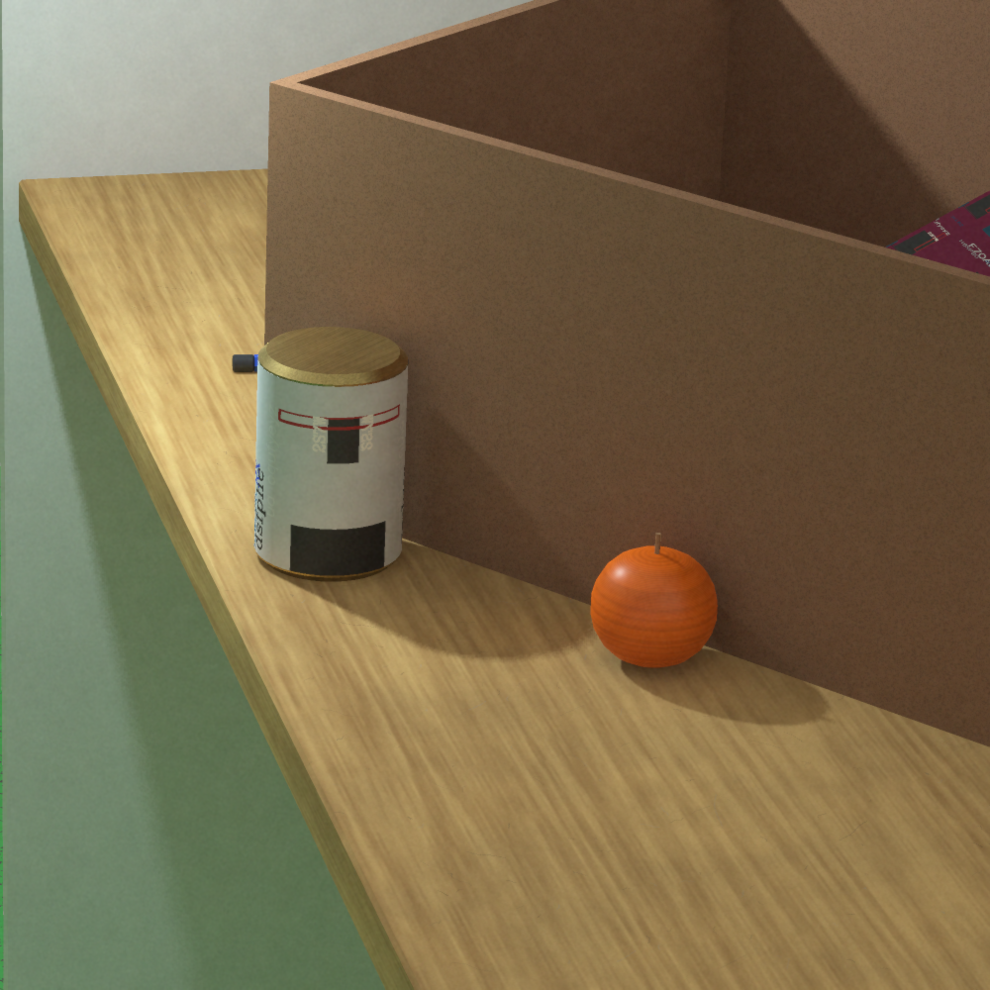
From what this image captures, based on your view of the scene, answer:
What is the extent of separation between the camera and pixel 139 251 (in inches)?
96.97

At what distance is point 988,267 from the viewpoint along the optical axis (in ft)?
7.082

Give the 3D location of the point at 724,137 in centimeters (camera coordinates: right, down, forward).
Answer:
(13.3, -20.7, 237.1)

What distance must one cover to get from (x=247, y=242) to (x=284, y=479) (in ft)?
1.660

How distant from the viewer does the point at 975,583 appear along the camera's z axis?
1.860 m

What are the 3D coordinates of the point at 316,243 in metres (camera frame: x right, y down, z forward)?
(-0.090, -0.127, 2.057)

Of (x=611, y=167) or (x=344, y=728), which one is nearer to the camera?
(x=344, y=728)

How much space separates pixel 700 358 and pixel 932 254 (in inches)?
10.61

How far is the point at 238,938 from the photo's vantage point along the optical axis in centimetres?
283.3

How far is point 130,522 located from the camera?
2.690m

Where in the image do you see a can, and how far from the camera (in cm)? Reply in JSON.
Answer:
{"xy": [330, 453], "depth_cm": 199.3}

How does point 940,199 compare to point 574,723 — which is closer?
point 574,723

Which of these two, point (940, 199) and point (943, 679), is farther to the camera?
point (940, 199)

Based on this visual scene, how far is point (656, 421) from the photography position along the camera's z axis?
1.951m

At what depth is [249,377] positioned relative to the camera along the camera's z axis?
2.277m

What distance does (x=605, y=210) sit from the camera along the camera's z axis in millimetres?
1934

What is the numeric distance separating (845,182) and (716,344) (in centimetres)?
43.5

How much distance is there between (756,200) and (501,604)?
45.1 cm
